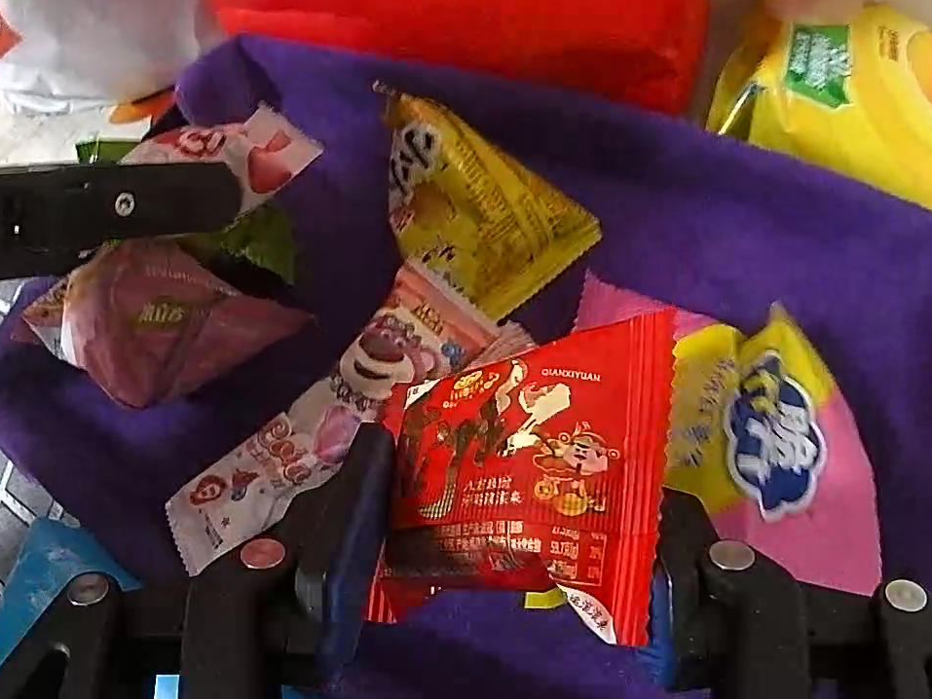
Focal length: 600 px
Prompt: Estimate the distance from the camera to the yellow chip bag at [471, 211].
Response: Its depth is about 18.9 cm.

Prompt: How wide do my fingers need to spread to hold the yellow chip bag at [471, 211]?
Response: Probably around 4.5 cm.

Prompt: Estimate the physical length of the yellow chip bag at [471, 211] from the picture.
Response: Somewhere around 6.9 cm.

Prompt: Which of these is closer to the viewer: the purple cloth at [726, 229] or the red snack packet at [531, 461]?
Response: The closer one is the red snack packet.

